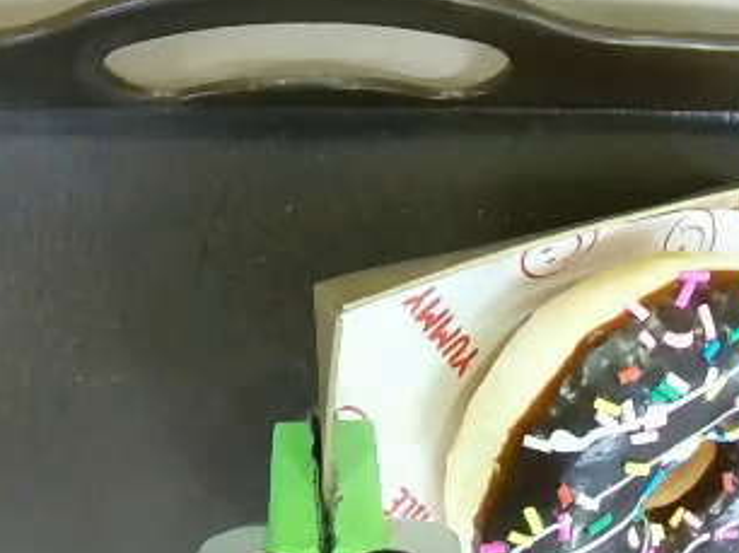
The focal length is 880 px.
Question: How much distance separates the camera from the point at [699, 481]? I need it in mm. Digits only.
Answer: 175

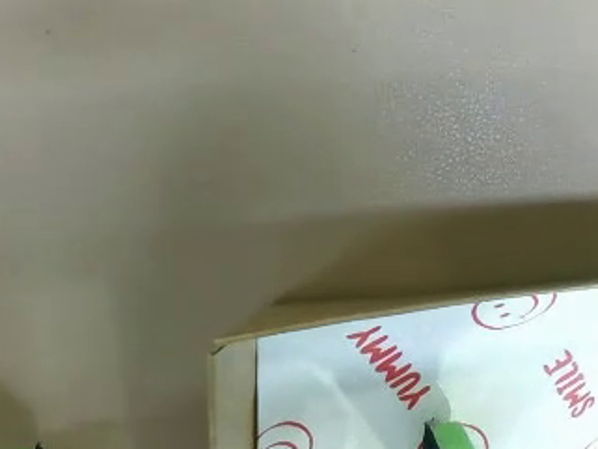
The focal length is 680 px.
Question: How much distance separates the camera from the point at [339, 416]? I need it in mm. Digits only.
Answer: 141

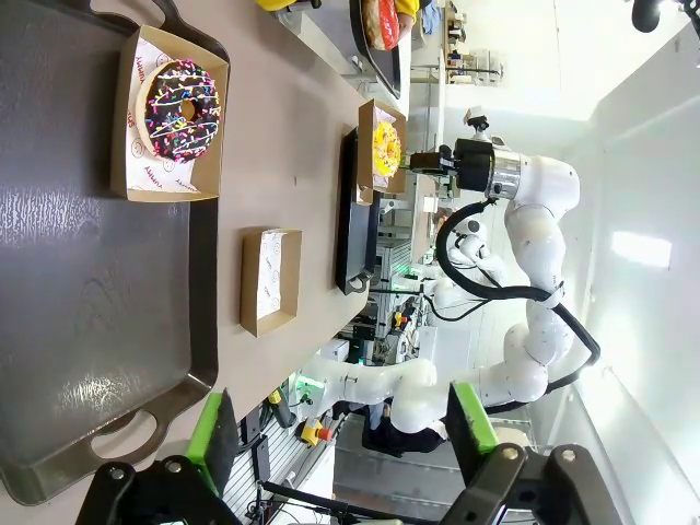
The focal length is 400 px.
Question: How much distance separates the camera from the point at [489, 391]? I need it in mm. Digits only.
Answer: 852

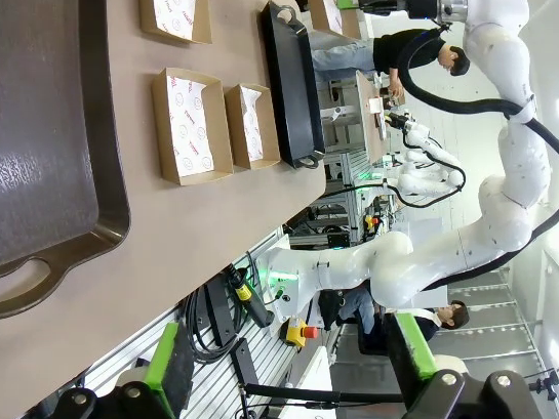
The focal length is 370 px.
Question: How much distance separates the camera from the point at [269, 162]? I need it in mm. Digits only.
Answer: 702

